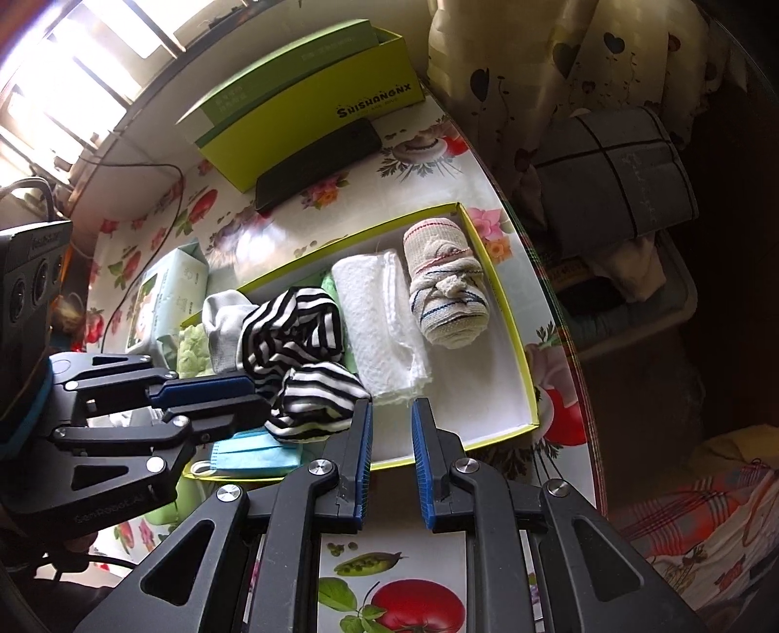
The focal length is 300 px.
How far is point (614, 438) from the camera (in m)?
0.440
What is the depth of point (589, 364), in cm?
47.7
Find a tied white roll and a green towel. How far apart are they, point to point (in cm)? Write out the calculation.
Tied white roll: at (450, 306), depth ≈ 16.1 cm
Green towel: at (328, 284), depth ≈ 21.2 cm
Offset in the image plane ≈ 8.0 cm
Depth offset = 21.2 - 16.1 = 5.1 cm
Straight-line distance = sqrt(offset in the image plane^2 + depth offset^2) = sqrt(8.0^2 + 5.1^2) = 9.5 cm
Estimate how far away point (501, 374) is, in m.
0.176
